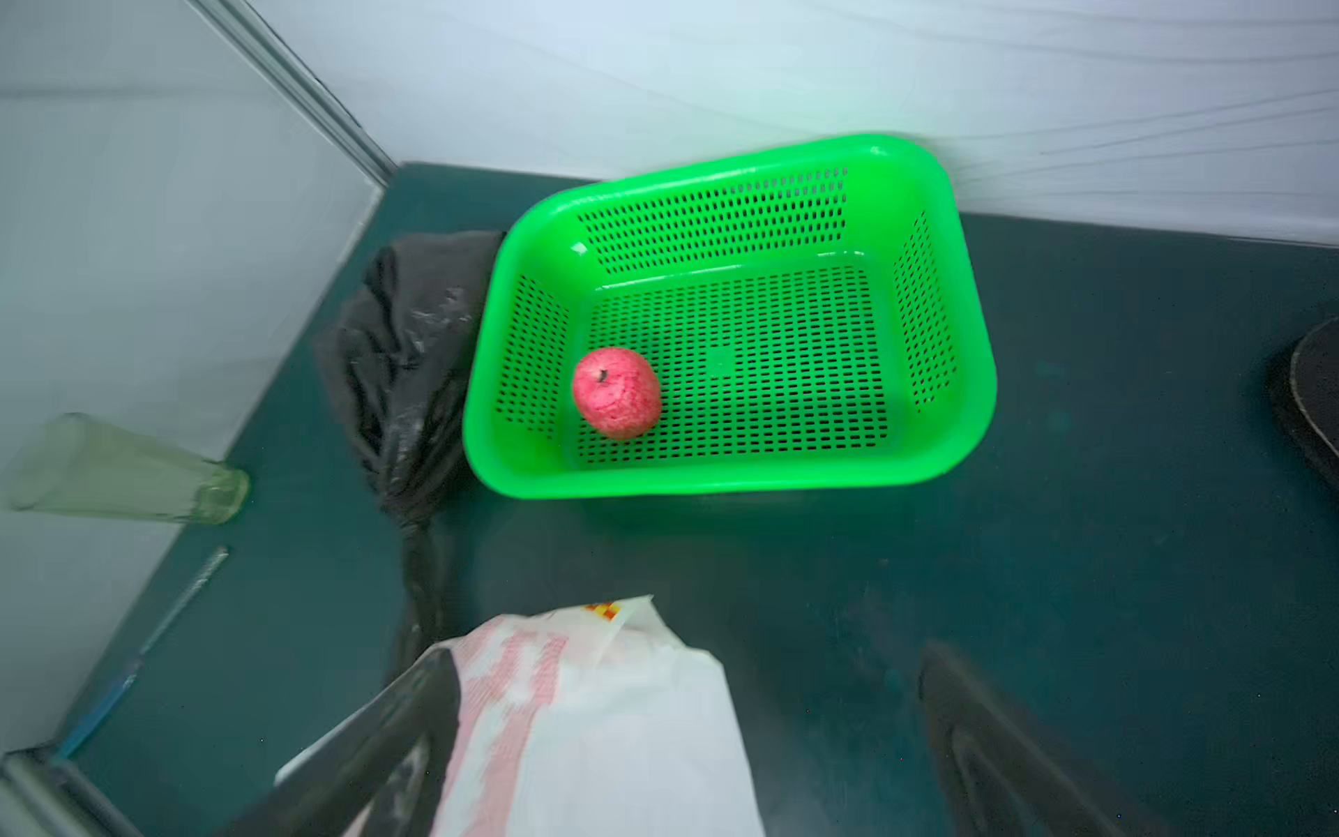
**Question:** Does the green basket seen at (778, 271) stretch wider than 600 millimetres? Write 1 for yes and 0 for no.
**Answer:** 0

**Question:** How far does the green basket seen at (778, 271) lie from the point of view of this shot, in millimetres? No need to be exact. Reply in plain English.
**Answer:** Roughly 466 millimetres from the viewpoint.

